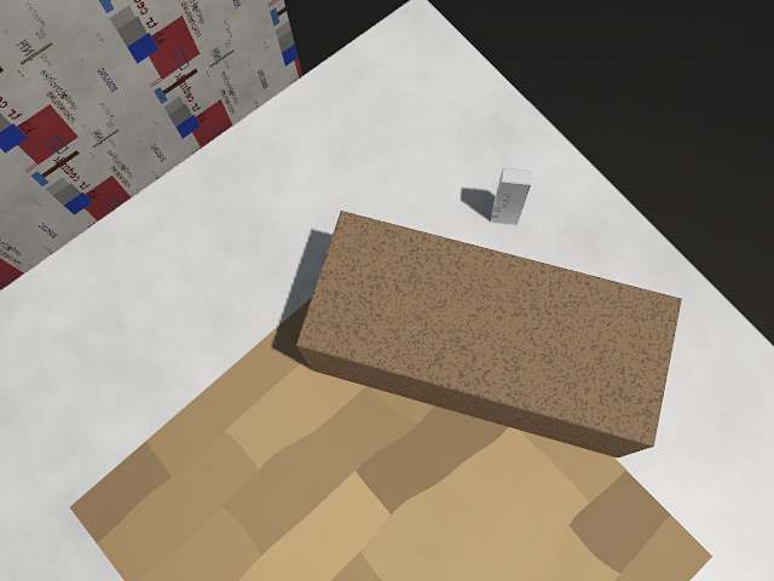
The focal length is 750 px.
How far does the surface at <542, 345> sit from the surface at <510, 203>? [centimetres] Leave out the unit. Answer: 11.2
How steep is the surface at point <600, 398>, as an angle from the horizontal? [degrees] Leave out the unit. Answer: 0
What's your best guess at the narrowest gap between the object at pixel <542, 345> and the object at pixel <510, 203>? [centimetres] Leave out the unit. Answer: 4.8
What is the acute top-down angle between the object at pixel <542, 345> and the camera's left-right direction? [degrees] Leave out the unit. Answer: 16
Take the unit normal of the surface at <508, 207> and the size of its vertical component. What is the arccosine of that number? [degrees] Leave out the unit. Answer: 90
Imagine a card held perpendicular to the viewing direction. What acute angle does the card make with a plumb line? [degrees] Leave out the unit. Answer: 73
